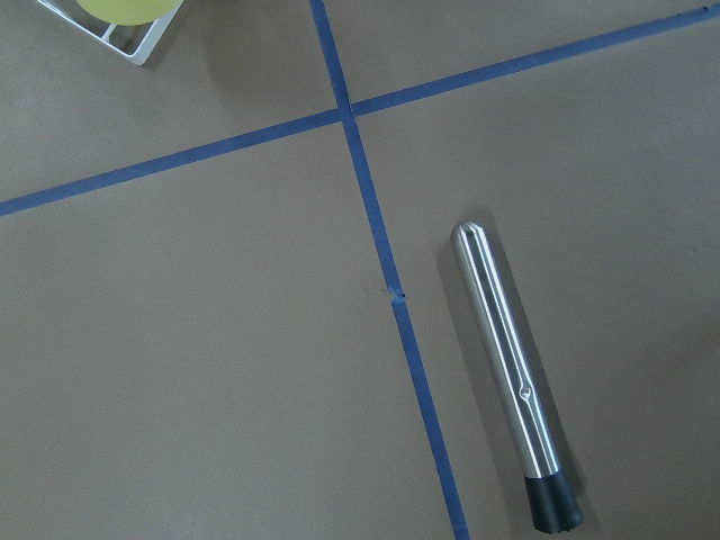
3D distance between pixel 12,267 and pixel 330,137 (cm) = 24.8
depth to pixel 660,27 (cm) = 36.8
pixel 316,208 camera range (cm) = 37.2
